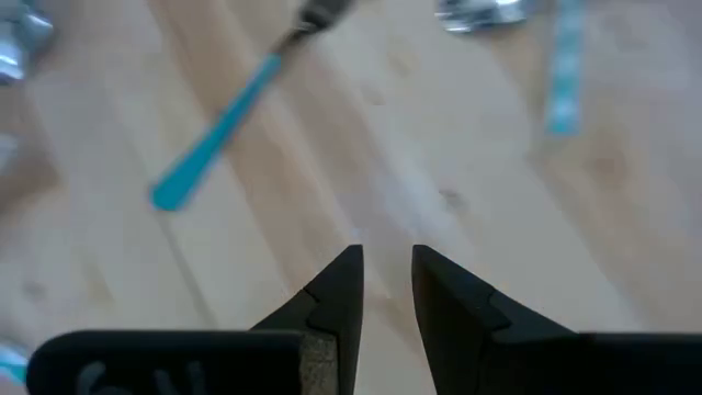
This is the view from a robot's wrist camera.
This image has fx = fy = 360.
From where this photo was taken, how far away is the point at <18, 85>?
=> 21.6 cm
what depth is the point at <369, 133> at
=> 21.1 cm
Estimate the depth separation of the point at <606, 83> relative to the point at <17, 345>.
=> 3.9 cm
